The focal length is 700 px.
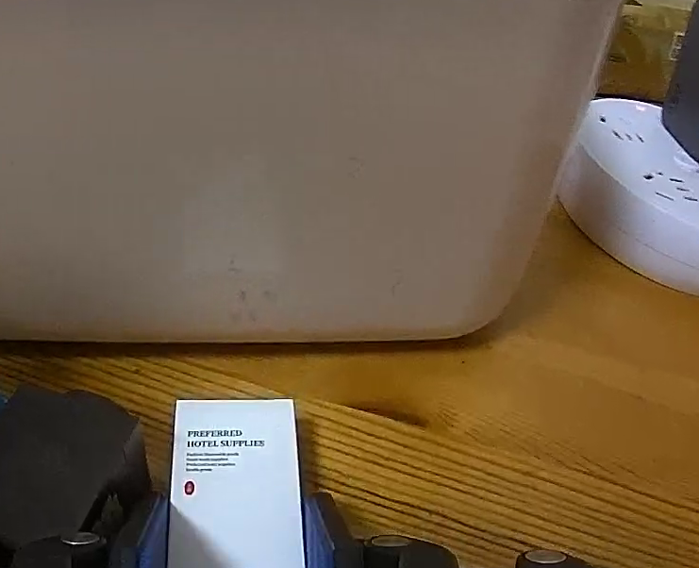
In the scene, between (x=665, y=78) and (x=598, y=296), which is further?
(x=665, y=78)

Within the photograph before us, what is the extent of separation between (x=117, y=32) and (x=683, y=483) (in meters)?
0.195

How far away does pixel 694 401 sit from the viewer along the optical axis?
0.220 meters

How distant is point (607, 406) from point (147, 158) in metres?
0.156

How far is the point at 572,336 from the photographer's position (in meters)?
0.235

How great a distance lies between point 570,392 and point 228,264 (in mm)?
115

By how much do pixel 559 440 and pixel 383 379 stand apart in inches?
2.23

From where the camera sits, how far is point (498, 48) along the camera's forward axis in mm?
141

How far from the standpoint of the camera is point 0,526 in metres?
0.123

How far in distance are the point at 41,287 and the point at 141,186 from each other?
0.046 meters

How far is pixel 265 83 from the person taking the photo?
0.458 feet

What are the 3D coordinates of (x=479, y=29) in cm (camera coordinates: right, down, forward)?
(2.8, -5.2, 13.8)

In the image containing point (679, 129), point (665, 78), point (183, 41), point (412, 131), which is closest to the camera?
point (183, 41)

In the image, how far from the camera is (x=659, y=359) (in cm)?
23.3

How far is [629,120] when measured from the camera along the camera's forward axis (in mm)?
307

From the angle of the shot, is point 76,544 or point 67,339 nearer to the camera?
point 76,544

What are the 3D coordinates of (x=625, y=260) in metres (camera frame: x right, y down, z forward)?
(0.112, -0.011, 0.269)

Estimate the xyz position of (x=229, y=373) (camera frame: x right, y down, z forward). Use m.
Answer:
(-0.035, 0.026, 0.203)

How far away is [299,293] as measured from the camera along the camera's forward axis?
0.188 m

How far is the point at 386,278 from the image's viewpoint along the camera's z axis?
0.188 metres

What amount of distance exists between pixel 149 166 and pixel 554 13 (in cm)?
9.4

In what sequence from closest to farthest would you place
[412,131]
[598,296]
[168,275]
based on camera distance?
[412,131], [168,275], [598,296]

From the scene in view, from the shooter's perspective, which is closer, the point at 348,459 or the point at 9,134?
the point at 9,134
